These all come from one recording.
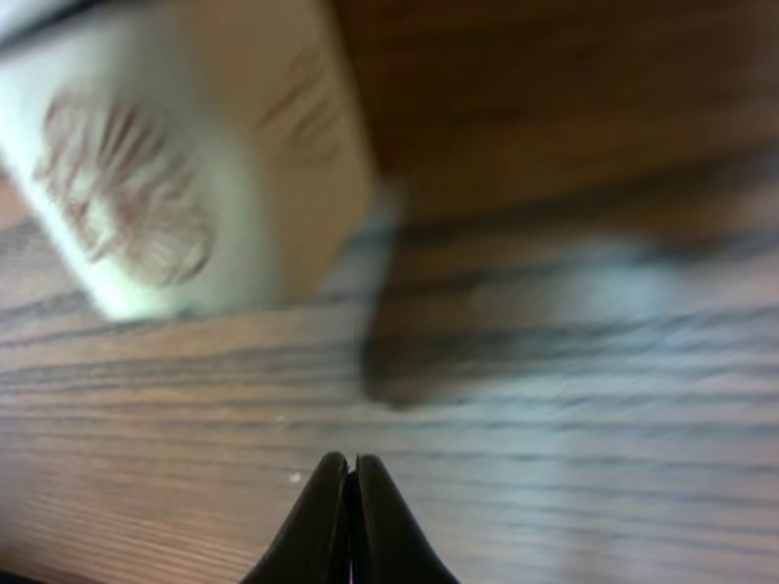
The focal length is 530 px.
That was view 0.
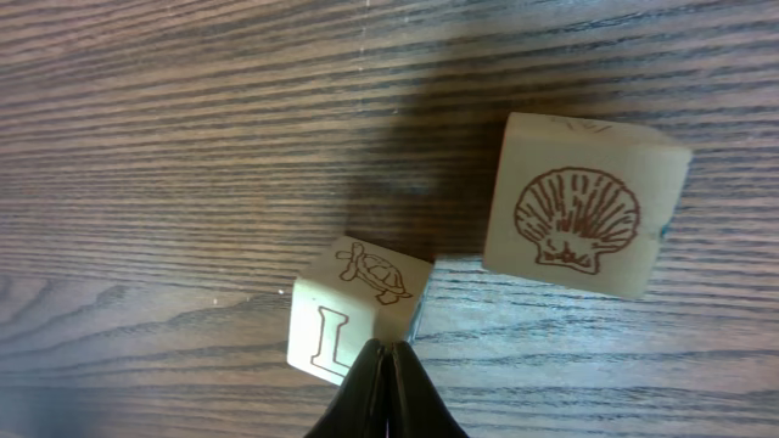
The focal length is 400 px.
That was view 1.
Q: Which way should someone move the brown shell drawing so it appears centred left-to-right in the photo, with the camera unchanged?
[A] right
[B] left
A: [B] left
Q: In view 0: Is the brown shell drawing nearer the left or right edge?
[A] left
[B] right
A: [A] left
